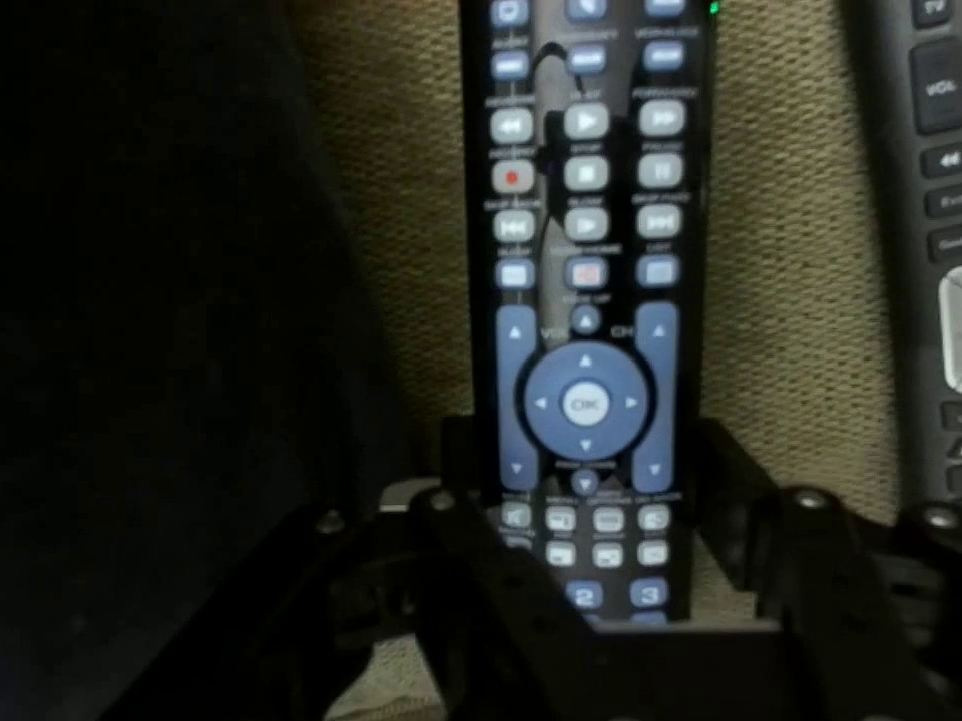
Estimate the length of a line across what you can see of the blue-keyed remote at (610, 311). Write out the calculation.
True size: about 4.4 cm
Edge pixels: (471, 311), (700, 311)
Apparent size = 700 - 471 = 229 px
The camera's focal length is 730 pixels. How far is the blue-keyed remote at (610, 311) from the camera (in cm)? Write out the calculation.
Distance = focal length * true size / apparent size = 730 * 4.4 / 229 = 14.0 cm
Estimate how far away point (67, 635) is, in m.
0.11
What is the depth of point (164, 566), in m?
0.13
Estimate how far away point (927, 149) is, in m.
0.18
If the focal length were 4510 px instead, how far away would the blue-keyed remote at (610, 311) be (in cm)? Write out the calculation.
Distance = focal length * true size / apparent size = 4510 * 4.4 / 229 = 86.7 cm
